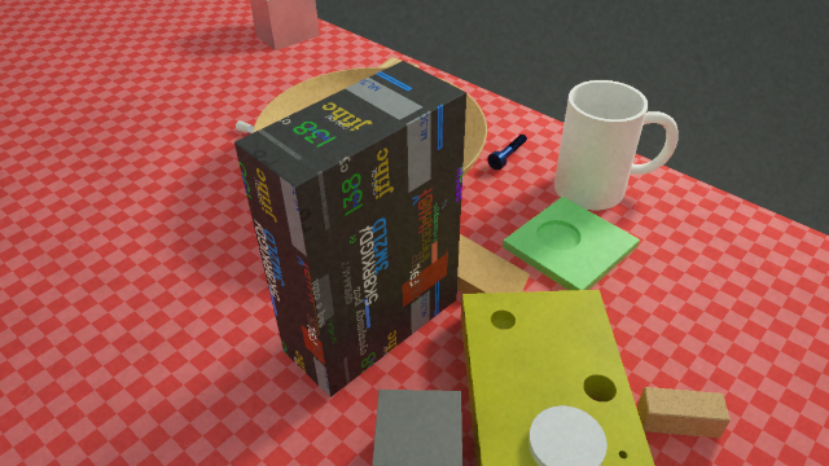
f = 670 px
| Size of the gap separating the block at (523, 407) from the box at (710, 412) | 0.9 centimeters |
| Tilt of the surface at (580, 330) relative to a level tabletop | 0° |
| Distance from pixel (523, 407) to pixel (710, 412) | 12.4 centimeters |
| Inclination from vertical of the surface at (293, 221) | 0° |
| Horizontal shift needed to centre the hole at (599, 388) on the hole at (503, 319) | 8.5 centimeters |
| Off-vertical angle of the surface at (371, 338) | 0° |
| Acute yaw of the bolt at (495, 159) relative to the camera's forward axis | 39° |
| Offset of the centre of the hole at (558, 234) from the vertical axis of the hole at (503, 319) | 12.8 centimeters |
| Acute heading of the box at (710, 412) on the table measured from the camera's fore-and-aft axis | 83° |
